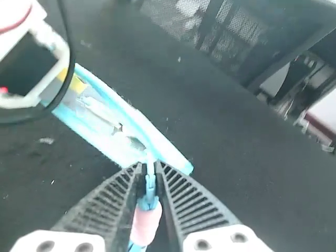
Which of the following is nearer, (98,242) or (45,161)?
(98,242)

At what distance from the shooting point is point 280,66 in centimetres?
46.8

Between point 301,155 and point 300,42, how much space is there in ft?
0.641

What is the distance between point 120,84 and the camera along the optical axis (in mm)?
389

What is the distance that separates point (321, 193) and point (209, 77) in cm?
27.3

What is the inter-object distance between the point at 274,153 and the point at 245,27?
24.4cm

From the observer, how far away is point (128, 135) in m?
0.161

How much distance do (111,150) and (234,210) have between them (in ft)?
0.743

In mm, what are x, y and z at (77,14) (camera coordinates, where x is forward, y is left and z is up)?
(460, 170, 208)

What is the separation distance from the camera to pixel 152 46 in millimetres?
469

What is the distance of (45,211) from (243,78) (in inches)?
17.94

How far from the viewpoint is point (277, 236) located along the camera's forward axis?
318mm

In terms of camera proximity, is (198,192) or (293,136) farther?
(293,136)

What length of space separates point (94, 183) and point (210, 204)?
222mm

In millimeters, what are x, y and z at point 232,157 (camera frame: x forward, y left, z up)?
(369, -104, -54)

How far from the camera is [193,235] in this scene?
7.7 cm

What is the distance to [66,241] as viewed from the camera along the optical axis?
2.90 inches

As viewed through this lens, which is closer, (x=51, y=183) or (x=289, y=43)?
(x=51, y=183)

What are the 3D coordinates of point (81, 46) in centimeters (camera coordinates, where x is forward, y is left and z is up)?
(41.4, 14.5, 13.2)

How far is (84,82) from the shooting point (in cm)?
16.8

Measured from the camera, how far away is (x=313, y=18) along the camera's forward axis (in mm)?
369

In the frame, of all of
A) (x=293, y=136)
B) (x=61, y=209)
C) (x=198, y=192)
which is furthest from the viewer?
(x=293, y=136)

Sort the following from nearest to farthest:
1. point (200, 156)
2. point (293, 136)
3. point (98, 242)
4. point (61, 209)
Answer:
1. point (98, 242)
2. point (61, 209)
3. point (200, 156)
4. point (293, 136)
